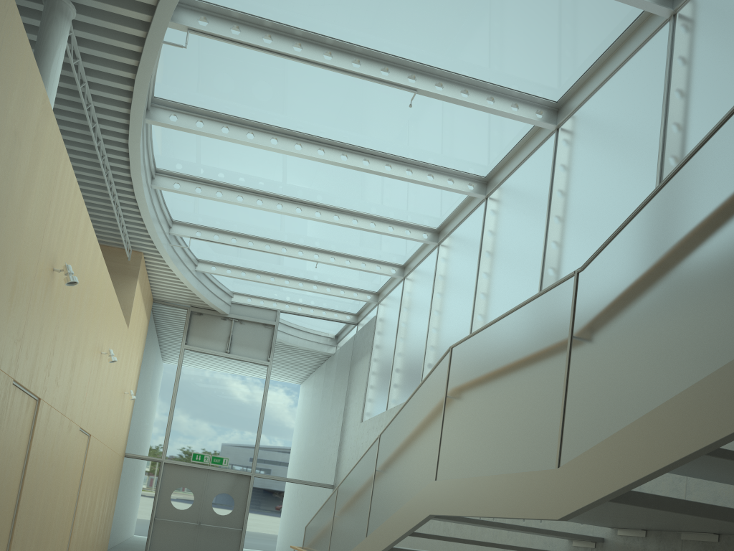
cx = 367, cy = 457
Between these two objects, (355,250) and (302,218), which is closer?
(302,218)

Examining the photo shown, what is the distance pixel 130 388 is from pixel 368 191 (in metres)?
6.30

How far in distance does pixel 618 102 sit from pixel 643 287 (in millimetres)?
4301

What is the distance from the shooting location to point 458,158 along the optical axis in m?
7.93

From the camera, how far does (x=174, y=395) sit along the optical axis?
13605 mm

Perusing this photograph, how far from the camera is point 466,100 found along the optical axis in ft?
21.2

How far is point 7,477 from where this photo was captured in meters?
5.26

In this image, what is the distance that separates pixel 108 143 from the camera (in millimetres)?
7359

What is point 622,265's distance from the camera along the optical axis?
2.70m

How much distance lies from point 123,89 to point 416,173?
368 cm

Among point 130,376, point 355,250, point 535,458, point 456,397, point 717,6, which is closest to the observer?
point 535,458

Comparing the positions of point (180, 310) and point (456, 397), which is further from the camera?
point (180, 310)

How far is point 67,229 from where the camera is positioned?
5686mm

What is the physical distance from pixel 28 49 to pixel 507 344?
146 inches

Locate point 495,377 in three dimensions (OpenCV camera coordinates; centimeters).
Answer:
(79, -49, 373)

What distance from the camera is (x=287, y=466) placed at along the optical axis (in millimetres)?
14229

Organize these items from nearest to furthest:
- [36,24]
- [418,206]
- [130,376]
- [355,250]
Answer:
1. [36,24]
2. [418,206]
3. [355,250]
4. [130,376]

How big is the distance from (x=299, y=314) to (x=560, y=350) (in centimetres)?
1211

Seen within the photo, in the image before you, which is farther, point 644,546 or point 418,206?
point 418,206

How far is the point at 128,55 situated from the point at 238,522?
9675mm

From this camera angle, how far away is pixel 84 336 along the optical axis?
7189 mm

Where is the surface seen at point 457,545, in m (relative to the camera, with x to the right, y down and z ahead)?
(1.11, 1.07, 7.44)

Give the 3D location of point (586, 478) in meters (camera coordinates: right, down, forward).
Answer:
(0.96, 0.09, 2.67)
